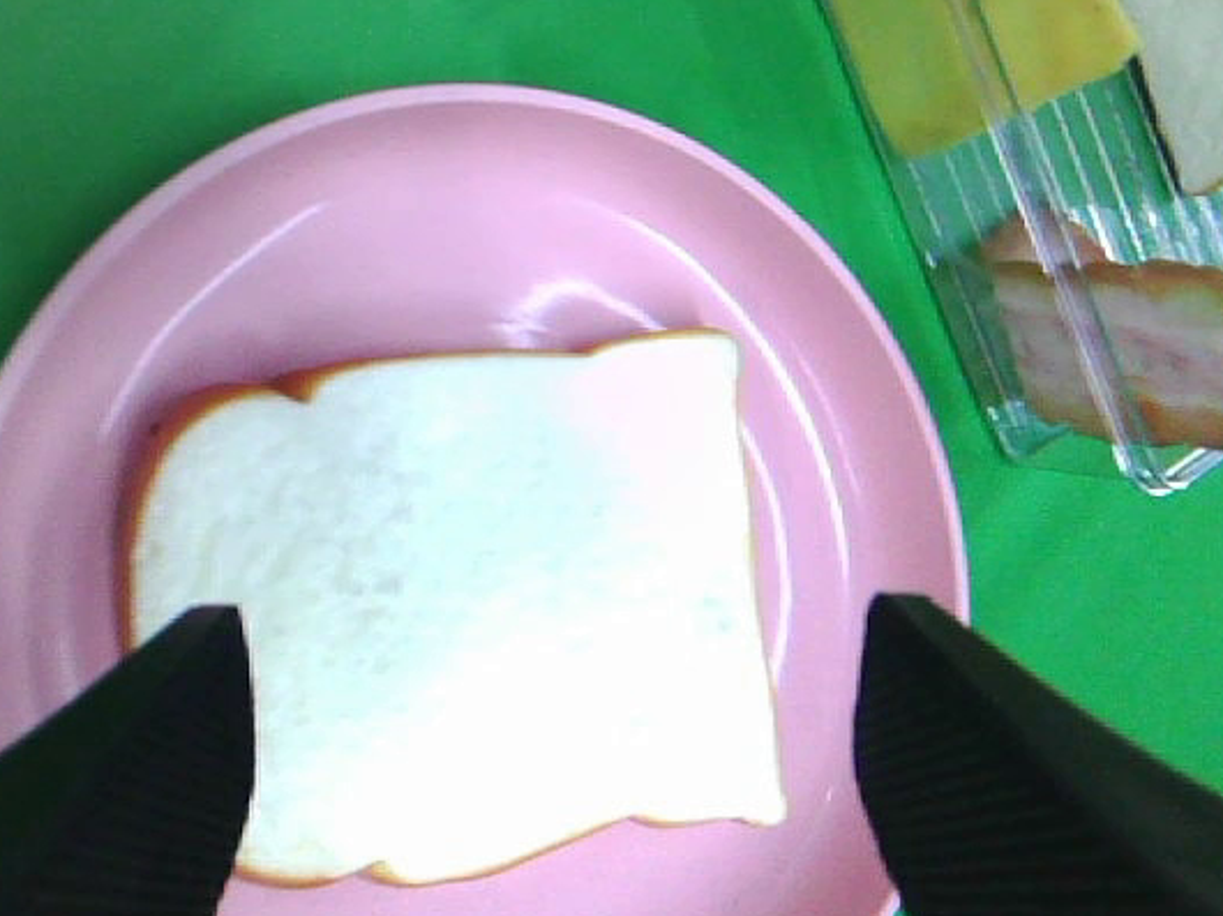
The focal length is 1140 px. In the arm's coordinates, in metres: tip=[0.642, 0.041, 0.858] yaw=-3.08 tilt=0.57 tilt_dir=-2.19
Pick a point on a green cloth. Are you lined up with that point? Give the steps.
Green cloth: pixel (40, 44)
Where the gripper would land: (337, 584)
Offset right in the image ≈ -0.054 m
Offset up in the image ≈ 0.104 m
Image right, in the arm's axes = (cos(yaw), sin(yaw)) = (cos(-3.08), sin(-3.08)) = (-0.998, -0.062)
Image up, in the arm's axes = (-sin(yaw), cos(yaw)) = (0.062, -0.998)
Move = offset right × image right + offset up × image up = -0.054 × (-0.998, -0.062) + 0.104 × (0.062, -0.998) = (0.060, -0.100) m
Target = tip + move = (0.642, 0.041) + (0.060, -0.100) = (0.702, -0.059) m
Distance to move = √(0.060² + (-0.100)²) = 0.117 m
Lined up (within 0.02 m)? 0.117 ≥ 0.02, so no
